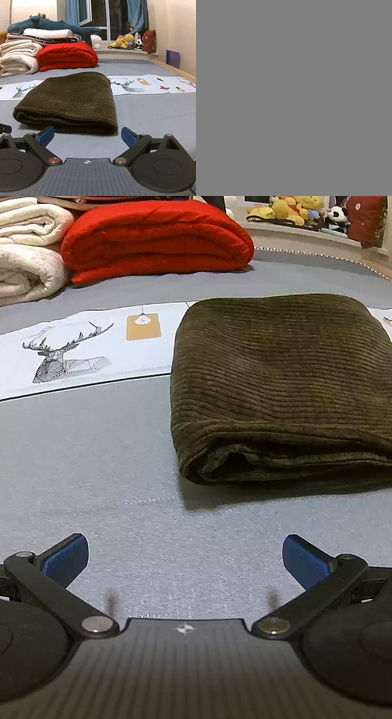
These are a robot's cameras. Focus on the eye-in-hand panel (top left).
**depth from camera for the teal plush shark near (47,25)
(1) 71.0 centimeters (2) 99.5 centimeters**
2

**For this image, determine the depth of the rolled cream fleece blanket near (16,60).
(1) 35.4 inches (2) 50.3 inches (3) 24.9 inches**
1

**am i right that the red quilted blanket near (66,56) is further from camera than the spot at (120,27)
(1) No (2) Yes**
1

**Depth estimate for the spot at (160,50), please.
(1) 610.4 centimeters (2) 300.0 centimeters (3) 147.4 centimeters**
3

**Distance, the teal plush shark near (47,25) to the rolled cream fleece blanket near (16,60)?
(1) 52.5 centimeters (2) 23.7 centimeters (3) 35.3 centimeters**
1

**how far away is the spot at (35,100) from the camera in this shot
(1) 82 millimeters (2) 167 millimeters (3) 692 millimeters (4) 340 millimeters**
4

